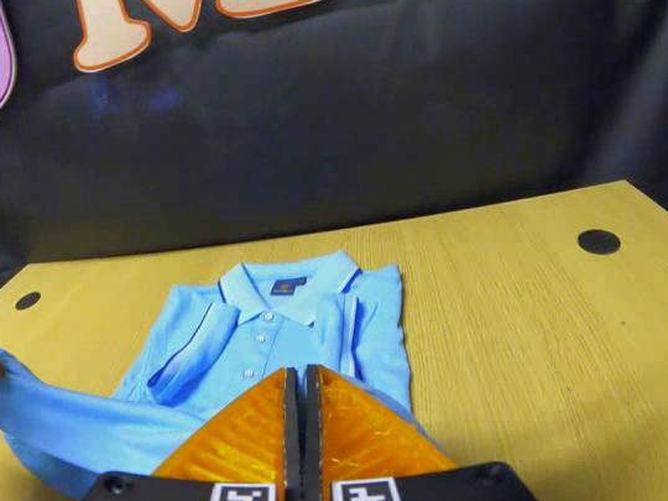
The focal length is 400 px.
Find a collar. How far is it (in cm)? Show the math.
Position in the image: (328, 269)
Edge pixels: (224, 300), (346, 285)
Size in the image = sqrt((346 - 224)^2 + (300 - 285)^2) = 123 px
Real size ≈ 14.3 cm
Distance from the camera = focal length * real size / size in the image = 400 * 14.3 / 123 = 46.5 cm
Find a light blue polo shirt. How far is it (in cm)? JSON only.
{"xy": [295, 314], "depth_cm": 39.9}
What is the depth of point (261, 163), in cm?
51.4
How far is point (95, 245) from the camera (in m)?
0.596
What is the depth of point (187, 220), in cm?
56.8
